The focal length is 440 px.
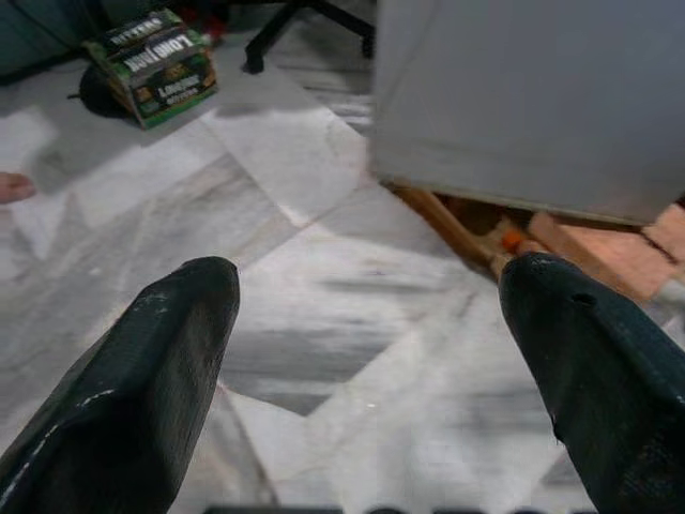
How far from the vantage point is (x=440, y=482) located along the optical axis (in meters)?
0.676

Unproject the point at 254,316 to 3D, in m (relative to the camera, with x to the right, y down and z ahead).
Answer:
(-0.174, 0.114, 0.834)

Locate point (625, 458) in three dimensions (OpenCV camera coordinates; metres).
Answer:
(0.041, 0.029, 0.062)

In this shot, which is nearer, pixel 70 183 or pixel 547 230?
pixel 547 230

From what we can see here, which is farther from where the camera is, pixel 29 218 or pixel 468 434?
pixel 29 218

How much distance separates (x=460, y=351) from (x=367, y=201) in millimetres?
377

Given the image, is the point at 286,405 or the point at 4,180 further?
the point at 4,180

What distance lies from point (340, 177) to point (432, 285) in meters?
0.335

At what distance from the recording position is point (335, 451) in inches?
27.82

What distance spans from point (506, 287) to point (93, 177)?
1.154m

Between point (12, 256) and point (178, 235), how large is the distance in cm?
35.8

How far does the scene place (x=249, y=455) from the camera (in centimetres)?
70.8

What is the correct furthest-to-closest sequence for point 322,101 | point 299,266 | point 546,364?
point 322,101
point 299,266
point 546,364

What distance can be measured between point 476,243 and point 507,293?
771 millimetres

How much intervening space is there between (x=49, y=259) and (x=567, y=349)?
1079 millimetres

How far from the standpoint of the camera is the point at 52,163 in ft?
3.500

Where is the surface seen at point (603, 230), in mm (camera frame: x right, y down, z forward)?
(401, -41, 670)

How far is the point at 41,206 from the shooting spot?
99.6 centimetres

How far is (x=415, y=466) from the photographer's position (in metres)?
0.690

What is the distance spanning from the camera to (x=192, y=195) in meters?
0.992

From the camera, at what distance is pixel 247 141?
1075mm

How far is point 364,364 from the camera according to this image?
2.559 feet

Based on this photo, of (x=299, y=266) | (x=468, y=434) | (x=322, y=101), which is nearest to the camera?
(x=468, y=434)
